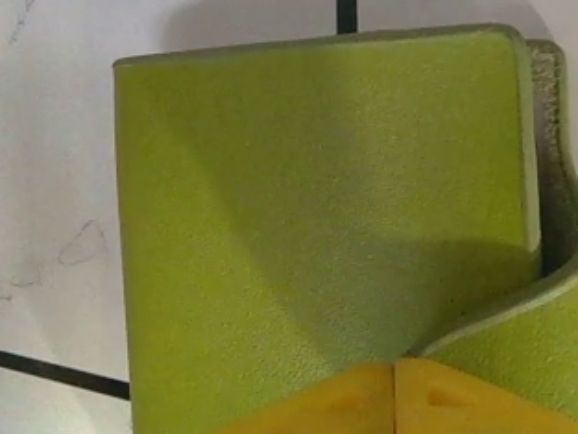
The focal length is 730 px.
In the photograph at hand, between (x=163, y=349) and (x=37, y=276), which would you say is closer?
(x=163, y=349)

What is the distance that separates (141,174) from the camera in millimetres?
126

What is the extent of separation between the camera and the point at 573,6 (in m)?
0.097

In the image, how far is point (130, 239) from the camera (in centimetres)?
13.1

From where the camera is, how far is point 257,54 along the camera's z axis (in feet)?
0.359

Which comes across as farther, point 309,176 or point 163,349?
point 163,349

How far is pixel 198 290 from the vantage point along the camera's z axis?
12.4 centimetres

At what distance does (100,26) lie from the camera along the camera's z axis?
15.0 centimetres

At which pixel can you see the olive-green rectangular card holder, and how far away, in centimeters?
[322,192], 10.7 centimeters

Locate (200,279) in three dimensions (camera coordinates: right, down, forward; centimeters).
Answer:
(-1.4, 1.0, 12.3)

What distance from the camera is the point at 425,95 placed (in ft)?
0.315

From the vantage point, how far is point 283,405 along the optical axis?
3.16 inches

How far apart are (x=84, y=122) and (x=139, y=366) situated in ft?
0.175

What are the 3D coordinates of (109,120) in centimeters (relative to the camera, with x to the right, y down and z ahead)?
(-3.6, -2.0, 15.2)

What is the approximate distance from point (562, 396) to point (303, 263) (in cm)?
4.1

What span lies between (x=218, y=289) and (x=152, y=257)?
15 millimetres

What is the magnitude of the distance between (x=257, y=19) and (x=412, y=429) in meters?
0.080
